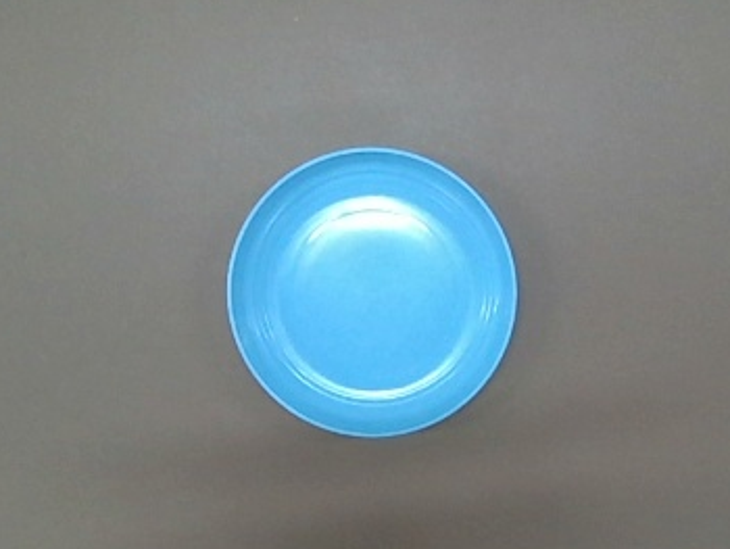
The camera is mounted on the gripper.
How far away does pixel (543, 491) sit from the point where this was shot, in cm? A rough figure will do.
58 cm.
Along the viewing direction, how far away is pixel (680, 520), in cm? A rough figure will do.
Somewhere near 57 cm.
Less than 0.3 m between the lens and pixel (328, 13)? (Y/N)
N.
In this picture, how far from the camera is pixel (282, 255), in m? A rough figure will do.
About 0.57 m from the camera.
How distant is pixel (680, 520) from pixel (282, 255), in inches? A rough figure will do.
About 14 in.
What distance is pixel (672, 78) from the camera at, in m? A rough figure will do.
Pixel (672, 78) sits about 0.56 m away.
